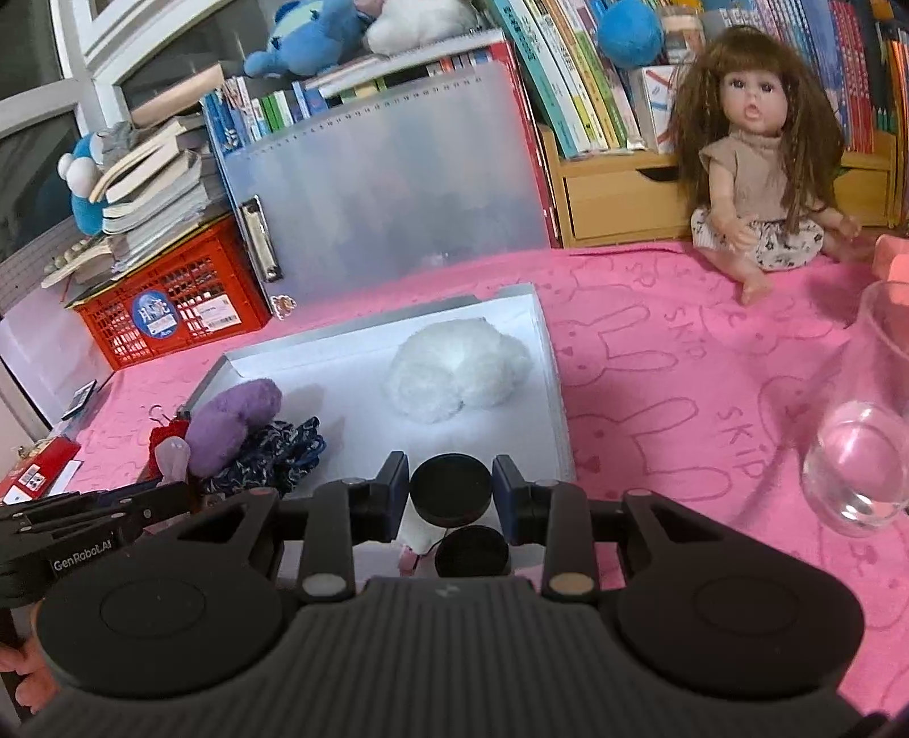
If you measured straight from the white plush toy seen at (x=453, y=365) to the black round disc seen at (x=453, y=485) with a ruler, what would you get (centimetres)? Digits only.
12.1
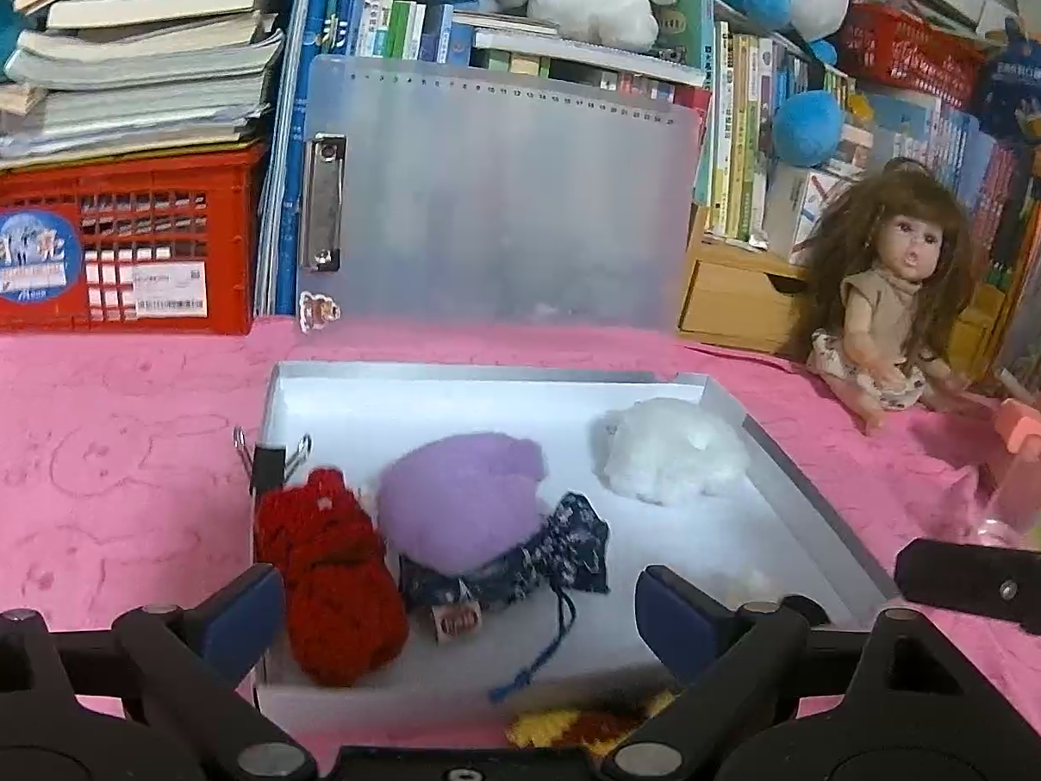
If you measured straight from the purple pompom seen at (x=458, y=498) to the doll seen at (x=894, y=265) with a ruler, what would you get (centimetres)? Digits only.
49.3
